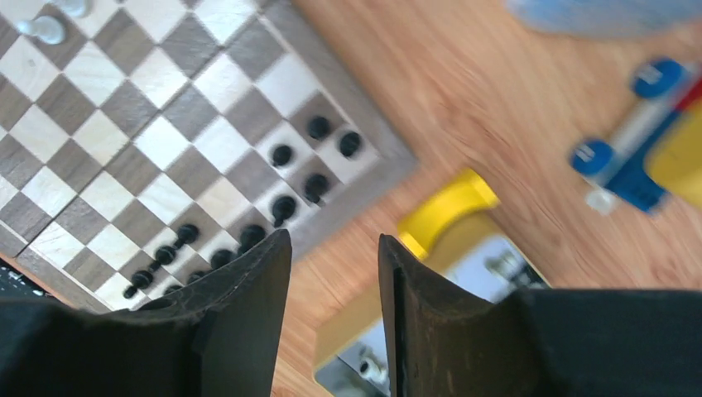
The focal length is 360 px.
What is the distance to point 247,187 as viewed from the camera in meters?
0.257

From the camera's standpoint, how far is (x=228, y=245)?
0.273m

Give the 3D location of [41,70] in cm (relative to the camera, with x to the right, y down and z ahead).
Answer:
(-20.0, -8.2, 23.0)

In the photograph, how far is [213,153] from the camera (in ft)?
0.815

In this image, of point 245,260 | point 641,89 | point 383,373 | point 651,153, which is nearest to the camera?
point 245,260

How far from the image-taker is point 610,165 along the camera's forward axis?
0.250 m

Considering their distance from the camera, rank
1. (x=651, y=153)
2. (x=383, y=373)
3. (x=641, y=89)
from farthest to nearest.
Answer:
(x=383, y=373), (x=641, y=89), (x=651, y=153)

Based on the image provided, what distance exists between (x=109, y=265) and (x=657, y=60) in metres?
0.433

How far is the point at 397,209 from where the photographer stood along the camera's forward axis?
0.952 feet

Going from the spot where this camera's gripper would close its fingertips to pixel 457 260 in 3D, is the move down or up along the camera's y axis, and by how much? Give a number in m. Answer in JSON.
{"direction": "down", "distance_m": 0.027}

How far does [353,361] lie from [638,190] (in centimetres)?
26.2

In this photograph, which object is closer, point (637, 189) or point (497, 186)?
point (637, 189)

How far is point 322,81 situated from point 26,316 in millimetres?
218

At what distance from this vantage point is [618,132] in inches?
10.41

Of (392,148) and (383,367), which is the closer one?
(392,148)

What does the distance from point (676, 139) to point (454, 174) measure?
135mm

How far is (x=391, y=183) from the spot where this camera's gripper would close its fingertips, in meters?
0.117

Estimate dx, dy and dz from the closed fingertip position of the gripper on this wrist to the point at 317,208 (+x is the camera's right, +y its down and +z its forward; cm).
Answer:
(-1.6, -1.0, 11.3)

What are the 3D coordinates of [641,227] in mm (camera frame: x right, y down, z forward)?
(248, 26, 296)

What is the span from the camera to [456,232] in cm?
27.5

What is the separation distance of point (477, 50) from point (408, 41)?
4.9 cm

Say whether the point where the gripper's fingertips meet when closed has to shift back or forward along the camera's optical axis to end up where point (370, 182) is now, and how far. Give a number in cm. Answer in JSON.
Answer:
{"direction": "forward", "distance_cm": 10.7}

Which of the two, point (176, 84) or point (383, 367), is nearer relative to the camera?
point (176, 84)

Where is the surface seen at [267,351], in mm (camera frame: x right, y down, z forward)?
(-24, 47, 107)

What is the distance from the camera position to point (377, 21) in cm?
24.4

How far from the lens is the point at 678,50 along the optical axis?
0.821ft

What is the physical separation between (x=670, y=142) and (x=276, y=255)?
0.251 m
